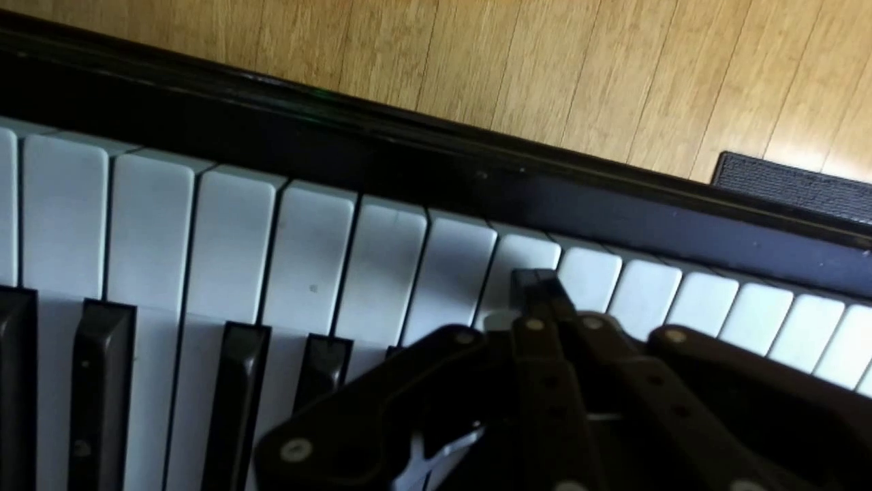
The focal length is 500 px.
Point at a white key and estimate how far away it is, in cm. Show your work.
Location: (461, 239)
Edges: (418, 277), (481, 290)
Apparent size = √((481 − 418)² + (290 − 277)²) = 64 px
Physical size ≈ 2.2 cm
Depth = focal length × physical size ÷ apparent size = 500 × 2.2 ÷ 64 = 17.2 cm
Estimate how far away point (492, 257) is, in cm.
16.7
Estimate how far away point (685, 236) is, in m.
0.19
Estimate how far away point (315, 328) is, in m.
0.17
